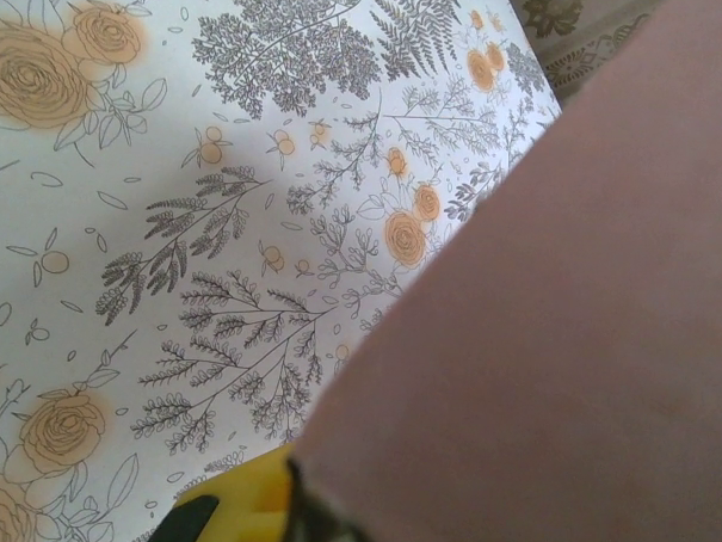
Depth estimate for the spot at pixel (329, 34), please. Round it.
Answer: ~12 in
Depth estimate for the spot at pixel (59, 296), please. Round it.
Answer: ~7 in
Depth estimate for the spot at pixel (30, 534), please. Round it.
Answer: ~6 in
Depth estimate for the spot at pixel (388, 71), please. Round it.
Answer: ~14 in
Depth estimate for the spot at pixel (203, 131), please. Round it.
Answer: ~9 in
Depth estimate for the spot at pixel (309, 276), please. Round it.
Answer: ~10 in
